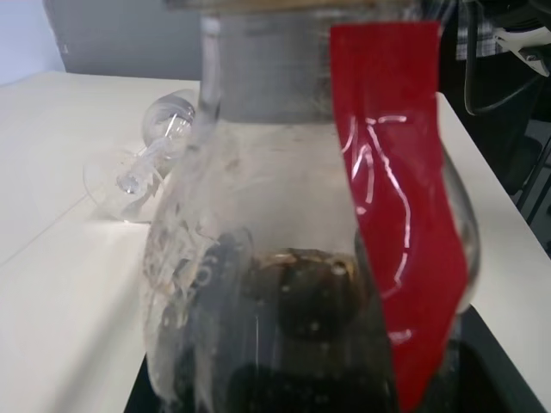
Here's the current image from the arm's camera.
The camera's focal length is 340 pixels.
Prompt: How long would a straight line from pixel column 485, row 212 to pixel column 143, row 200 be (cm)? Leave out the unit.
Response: 31

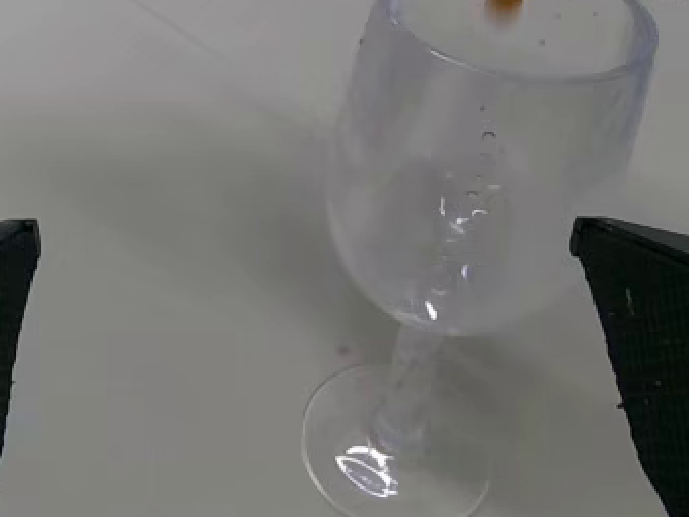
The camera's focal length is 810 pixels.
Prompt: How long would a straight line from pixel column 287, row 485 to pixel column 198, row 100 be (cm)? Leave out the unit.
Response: 23

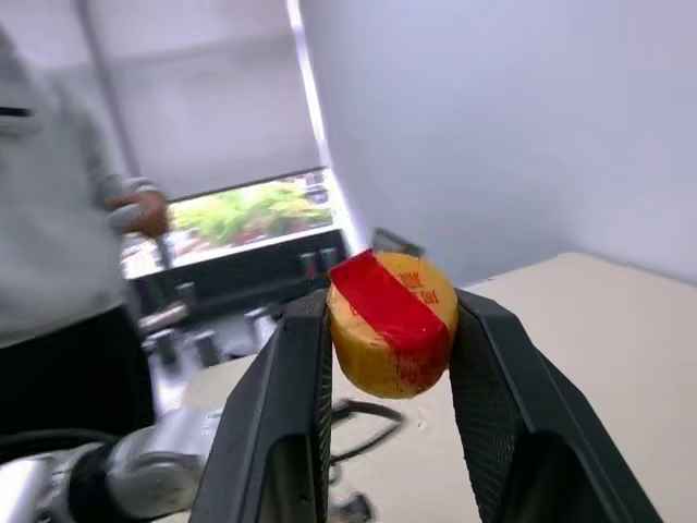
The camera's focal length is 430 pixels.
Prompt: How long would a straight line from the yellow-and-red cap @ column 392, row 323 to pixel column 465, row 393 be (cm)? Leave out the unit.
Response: 2

